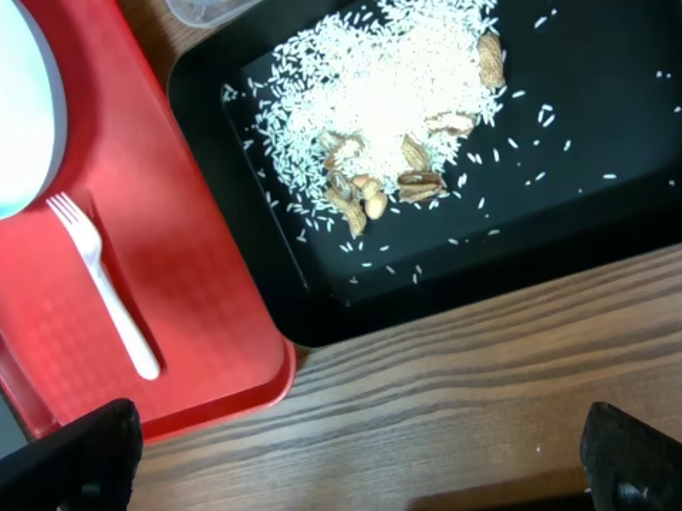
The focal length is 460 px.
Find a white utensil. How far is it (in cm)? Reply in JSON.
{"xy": [83, 232], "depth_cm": 34.6}
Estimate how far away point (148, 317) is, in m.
0.361
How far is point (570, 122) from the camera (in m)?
0.243
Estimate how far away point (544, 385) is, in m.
0.292
